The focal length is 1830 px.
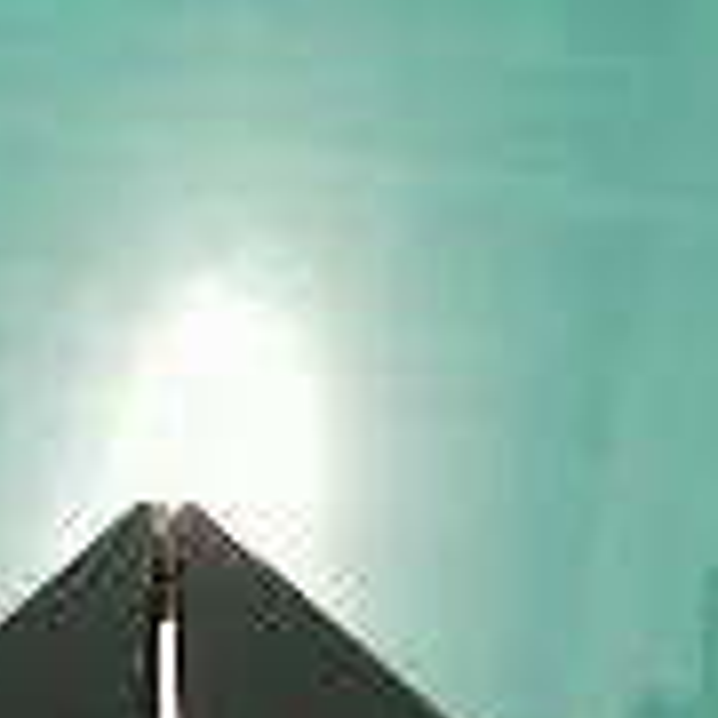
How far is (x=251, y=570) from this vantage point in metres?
0.151

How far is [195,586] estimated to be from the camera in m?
0.147

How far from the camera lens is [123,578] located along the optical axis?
0.484 feet

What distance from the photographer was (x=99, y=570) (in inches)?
5.87

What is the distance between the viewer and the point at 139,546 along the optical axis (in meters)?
0.156

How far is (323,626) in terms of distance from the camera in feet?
0.458

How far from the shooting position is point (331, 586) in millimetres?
386

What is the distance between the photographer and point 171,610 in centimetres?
14.8

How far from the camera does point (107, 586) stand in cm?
14.6
